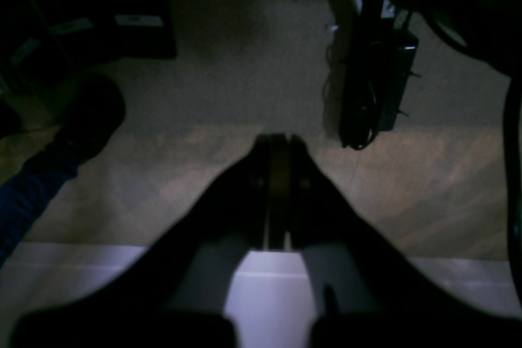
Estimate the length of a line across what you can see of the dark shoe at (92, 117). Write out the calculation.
True span ~ 16.8 cm
Edges: (71, 151), (114, 84)
Span in pixels = sqrt((114 - 71)**2 + (151 - 84)**2) = 80 px
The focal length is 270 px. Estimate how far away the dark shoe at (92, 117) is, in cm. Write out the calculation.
Depth = focal length * true span / span in pixels = 270 * 16.8 / 80 = 56.7 cm
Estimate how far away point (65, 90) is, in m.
0.601
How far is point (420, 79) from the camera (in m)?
0.561
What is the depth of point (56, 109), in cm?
63.4
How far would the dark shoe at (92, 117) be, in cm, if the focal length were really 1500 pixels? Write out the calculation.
Depth = focal length * true span / span in pixels = 1500 * 16.8 / 80 = 315.0 cm
